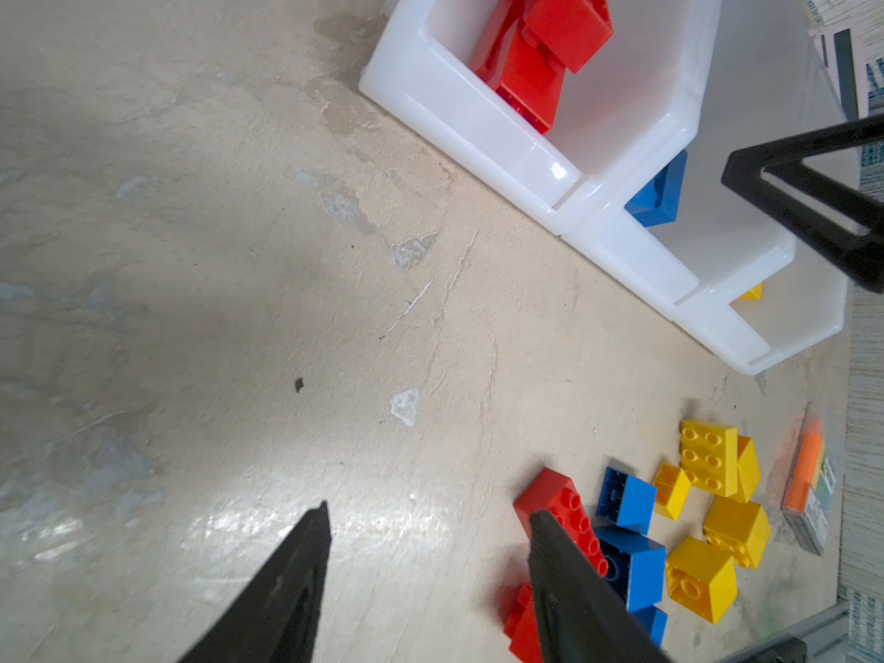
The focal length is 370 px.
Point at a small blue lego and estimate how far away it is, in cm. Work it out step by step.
Pixel: (627, 495)
Opposite edges: (601, 494), (653, 507)
Apparent size = √((653 − 601)² + (507 − 494)²) = 54 px
True size ≈ 3.8 cm
Distance from the camera = focal length × true size ÷ apparent size = 370 × 3.8 ÷ 54 = 26.0 cm
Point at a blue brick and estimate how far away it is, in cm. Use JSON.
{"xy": [653, 205], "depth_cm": 22.7}
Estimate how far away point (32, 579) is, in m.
0.116
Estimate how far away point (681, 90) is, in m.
0.161
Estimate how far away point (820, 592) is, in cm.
47.6
